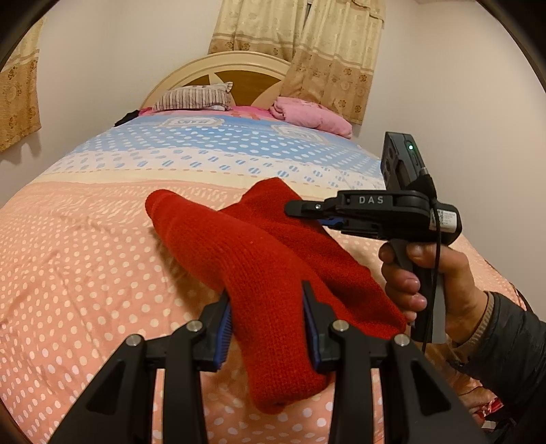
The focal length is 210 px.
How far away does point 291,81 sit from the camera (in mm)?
1406

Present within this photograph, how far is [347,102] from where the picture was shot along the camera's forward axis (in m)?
1.542

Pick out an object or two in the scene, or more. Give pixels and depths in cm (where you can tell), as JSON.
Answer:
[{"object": "striped pillow", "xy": [195, 99], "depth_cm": 122.2}, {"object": "bed", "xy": [85, 260]}, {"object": "wooden headboard", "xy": [239, 73], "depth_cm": 135.1}, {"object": "red knitted garment", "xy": [253, 246], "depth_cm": 11.3}, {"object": "pink pillow", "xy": [307, 116], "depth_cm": 121.7}]

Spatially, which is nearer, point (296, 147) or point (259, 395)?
point (259, 395)

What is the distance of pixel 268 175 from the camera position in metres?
0.465

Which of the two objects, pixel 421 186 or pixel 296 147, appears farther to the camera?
pixel 296 147

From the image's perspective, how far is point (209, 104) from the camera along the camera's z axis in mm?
1258

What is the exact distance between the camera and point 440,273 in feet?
0.415

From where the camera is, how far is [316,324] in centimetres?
7.7

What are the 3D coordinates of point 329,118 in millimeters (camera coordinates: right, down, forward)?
(443, -798, 1255)

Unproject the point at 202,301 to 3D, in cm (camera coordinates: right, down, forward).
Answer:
(-6.3, 6.8, 19.1)

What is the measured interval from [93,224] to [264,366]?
31.1 cm

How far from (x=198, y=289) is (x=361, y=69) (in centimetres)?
215.8

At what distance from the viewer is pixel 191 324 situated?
0.247 feet

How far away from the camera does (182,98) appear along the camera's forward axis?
119.7 centimetres

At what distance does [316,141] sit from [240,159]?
567mm

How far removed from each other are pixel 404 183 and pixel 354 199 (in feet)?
0.239

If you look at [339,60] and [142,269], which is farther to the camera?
[339,60]
